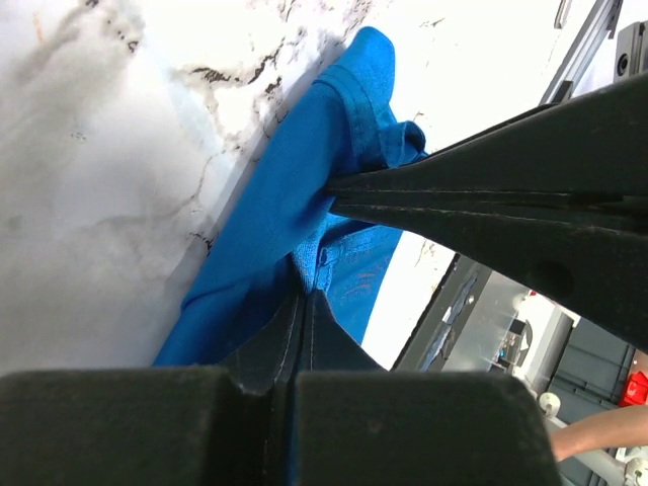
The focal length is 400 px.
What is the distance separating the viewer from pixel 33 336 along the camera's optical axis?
83mm

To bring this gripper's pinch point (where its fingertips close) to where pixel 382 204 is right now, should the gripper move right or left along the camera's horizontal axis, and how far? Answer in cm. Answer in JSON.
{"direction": "right", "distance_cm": 2.3}

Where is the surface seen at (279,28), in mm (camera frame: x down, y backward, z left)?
(-60, -108, 13)

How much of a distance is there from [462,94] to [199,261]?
18.4cm

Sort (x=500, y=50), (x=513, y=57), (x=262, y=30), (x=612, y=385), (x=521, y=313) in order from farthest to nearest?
(x=612, y=385), (x=521, y=313), (x=513, y=57), (x=500, y=50), (x=262, y=30)

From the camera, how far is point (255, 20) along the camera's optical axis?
0.331 feet

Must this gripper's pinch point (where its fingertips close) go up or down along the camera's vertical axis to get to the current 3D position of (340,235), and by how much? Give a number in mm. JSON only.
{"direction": "up", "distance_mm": 23}

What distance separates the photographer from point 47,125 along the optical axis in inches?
2.86

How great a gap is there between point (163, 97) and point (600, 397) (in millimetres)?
2474

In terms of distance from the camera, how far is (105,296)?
9.3 centimetres

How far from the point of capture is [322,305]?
120mm

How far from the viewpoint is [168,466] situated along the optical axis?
29 millimetres

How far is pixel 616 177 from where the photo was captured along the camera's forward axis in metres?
0.065

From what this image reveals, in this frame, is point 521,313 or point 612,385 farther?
point 612,385

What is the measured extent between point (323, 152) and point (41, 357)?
89 mm

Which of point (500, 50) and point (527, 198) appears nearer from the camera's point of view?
point (527, 198)

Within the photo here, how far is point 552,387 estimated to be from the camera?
2.056 m

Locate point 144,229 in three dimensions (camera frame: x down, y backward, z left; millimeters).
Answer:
(-4, -95, 44)

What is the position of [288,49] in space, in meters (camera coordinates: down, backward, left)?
(-0.057, -0.113, 0.011)

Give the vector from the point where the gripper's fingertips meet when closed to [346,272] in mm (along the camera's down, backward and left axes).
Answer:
(-8, -14, -15)

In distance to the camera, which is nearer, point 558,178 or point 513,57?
point 558,178

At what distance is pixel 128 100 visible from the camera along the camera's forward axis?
0.271 feet

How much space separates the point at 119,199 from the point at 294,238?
2.05 inches

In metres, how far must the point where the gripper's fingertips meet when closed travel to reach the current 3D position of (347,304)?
0.029

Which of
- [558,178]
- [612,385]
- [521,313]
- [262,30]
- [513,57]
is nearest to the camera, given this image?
[558,178]

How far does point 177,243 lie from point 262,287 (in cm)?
3.2

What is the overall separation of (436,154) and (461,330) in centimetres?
36.3
